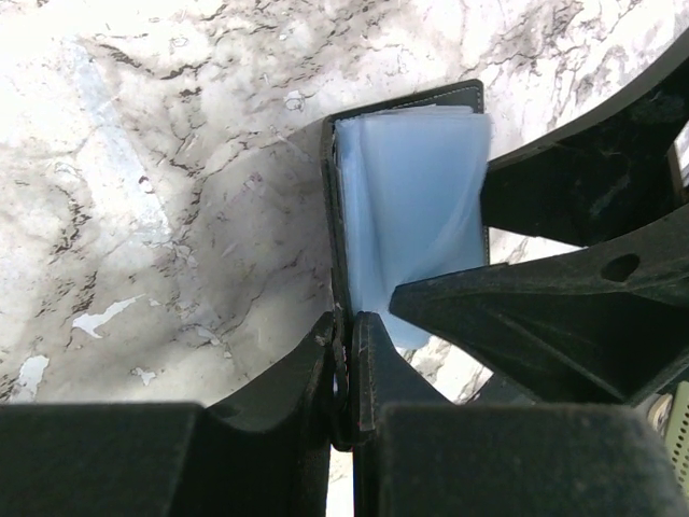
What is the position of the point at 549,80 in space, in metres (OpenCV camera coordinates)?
(0.127, -0.110, 0.282)

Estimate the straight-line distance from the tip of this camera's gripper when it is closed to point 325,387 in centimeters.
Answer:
6.2

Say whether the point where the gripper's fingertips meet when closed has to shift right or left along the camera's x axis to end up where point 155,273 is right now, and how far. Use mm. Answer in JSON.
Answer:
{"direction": "left", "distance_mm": 62}

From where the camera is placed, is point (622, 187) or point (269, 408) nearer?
point (269, 408)

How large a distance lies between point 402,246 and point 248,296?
62mm

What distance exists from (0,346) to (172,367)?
0.164ft

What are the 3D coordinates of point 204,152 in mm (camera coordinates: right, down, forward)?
(-46, -35, 156)

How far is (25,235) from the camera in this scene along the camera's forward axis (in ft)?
0.43

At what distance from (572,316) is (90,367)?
0.483ft

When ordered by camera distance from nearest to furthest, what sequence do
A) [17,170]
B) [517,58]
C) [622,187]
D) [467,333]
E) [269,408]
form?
[269,408], [17,170], [467,333], [622,187], [517,58]

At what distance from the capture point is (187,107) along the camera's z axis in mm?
149

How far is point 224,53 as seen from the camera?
0.15 m

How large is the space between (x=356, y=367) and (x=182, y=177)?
0.09 metres

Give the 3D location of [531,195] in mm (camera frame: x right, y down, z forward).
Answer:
(79, -26, 192)

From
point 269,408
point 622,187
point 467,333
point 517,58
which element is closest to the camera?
point 269,408

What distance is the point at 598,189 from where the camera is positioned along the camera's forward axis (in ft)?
0.59

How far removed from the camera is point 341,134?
0.451 ft

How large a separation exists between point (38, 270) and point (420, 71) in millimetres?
167

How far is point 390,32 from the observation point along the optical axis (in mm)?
194

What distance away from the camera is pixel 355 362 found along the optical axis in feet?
0.33

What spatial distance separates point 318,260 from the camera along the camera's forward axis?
0.643ft

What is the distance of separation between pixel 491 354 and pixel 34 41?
0.521 feet

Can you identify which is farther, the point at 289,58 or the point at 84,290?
the point at 289,58

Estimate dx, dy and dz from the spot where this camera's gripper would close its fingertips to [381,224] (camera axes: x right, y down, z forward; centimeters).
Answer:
(1.1, -3.1, 0.2)

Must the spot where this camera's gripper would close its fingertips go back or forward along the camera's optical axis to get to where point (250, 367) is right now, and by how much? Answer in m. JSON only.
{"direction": "forward", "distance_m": 0.037}

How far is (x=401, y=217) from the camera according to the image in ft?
0.51

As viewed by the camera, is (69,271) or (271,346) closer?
(69,271)
